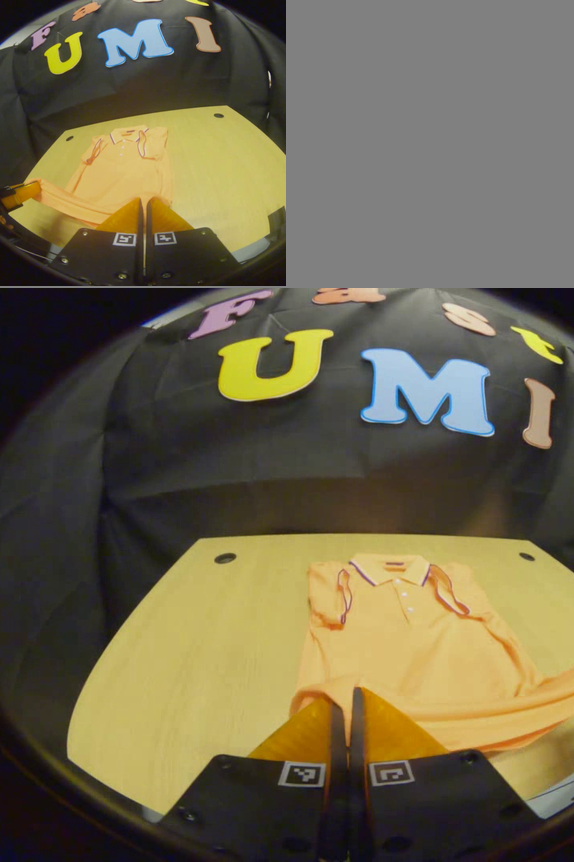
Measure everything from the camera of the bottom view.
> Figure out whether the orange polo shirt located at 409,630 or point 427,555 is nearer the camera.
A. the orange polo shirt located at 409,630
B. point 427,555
A. the orange polo shirt located at 409,630
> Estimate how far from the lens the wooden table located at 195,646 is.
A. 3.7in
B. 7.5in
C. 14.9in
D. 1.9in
C. 14.9in
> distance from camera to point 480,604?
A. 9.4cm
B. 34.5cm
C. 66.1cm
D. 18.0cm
B. 34.5cm
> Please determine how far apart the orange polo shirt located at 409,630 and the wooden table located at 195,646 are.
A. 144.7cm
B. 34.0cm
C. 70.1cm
B. 34.0cm
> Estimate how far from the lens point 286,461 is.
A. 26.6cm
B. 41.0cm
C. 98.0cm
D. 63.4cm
D. 63.4cm
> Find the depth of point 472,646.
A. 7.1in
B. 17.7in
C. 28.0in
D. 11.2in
D. 11.2in
